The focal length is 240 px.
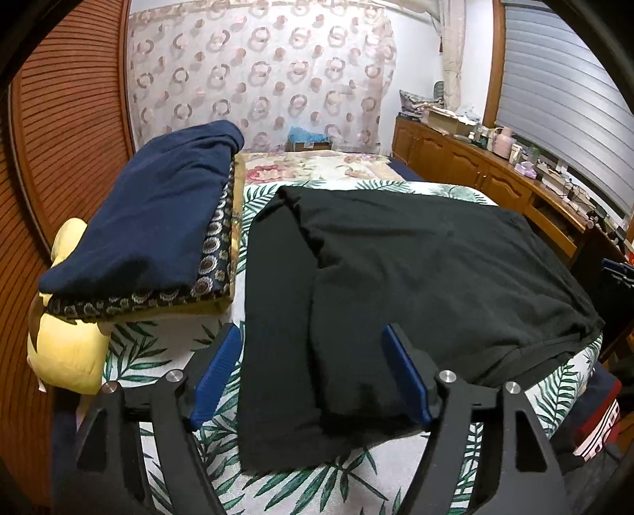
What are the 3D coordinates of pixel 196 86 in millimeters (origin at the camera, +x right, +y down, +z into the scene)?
(-856, -1338, 1307)

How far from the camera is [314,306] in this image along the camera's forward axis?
7.39 inches

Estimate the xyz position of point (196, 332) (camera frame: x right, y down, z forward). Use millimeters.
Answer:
(-89, 51, 172)

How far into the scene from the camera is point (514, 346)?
14.3 cm

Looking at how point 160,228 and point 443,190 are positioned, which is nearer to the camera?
point 160,228

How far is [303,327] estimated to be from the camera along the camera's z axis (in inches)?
7.00

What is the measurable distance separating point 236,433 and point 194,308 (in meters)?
0.098

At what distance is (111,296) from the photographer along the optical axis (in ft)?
0.409

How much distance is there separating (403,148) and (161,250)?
223.4 centimetres

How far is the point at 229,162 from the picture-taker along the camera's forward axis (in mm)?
250

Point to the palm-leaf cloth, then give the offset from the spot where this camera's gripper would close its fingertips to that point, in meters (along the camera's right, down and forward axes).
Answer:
[167,349], offset (-0.110, 0.029, 0.026)

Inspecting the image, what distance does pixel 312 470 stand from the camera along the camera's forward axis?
107 mm

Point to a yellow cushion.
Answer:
(67, 336)

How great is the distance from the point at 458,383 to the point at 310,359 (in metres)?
0.108

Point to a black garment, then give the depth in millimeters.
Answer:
(416, 285), 209 millimeters

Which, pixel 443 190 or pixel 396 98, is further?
pixel 396 98

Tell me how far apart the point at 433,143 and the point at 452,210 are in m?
1.615

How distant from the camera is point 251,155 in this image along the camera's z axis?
1.238m

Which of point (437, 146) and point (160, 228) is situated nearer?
point (160, 228)

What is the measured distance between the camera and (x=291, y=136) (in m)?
1.741
